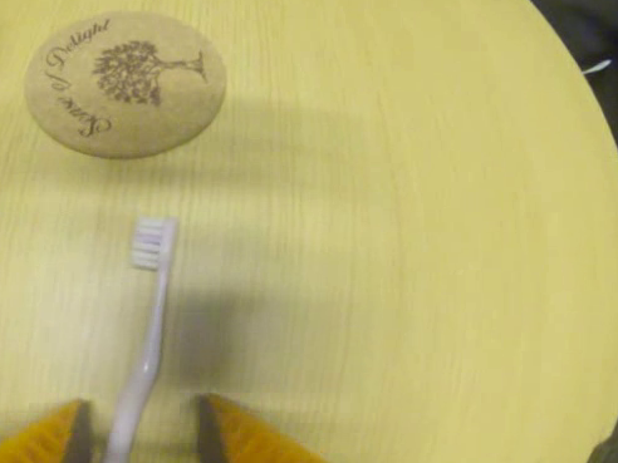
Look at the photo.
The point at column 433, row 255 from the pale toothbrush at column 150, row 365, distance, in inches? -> 5.4 inches
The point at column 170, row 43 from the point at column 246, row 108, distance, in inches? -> 2.2 inches
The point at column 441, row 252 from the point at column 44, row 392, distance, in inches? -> 7.3 inches
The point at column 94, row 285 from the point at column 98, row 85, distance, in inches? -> 4.1 inches
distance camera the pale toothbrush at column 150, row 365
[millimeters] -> 132 millimeters
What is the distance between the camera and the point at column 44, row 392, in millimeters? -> 117 millimeters
